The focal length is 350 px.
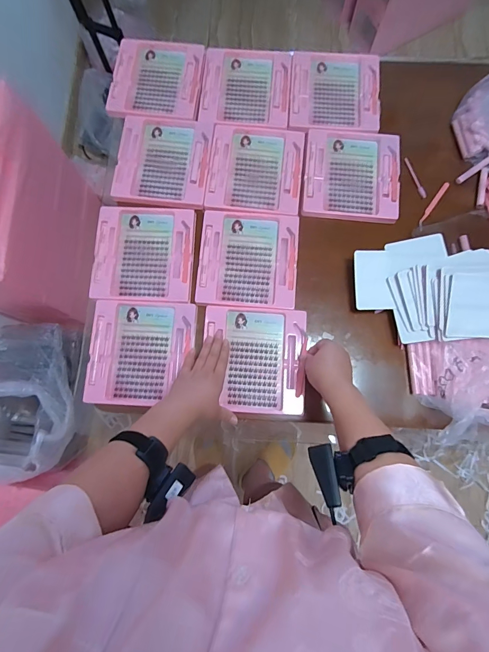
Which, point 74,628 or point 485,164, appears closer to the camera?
point 74,628

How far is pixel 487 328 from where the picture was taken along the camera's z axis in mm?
634

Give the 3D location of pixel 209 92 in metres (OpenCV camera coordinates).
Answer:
(-0.077, -0.511, 0.772)

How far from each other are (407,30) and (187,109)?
6.148ft

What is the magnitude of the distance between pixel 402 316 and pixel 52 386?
999 mm

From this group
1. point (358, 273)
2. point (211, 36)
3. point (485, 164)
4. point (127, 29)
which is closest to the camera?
point (358, 273)

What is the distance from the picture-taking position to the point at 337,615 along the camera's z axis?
0.749 feet

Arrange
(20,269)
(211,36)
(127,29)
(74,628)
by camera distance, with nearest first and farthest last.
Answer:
(74,628)
(20,269)
(127,29)
(211,36)

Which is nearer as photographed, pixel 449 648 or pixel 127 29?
pixel 449 648

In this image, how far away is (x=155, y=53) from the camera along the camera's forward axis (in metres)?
0.813

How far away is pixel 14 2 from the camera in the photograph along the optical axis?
1392 mm

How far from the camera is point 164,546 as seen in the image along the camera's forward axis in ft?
0.942

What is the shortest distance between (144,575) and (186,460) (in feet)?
3.864

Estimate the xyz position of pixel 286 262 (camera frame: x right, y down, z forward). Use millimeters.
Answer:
(81, -124, 689)

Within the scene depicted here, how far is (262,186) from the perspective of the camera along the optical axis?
737 mm

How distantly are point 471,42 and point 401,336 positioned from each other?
200.6 centimetres

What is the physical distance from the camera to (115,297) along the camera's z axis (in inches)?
26.79

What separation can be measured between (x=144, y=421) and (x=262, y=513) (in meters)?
0.199

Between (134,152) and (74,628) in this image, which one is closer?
(74,628)

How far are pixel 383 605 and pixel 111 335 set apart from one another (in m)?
0.582

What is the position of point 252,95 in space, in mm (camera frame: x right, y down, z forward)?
(17, -514, 786)

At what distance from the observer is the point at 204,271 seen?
0.688 metres

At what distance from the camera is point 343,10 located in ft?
5.914
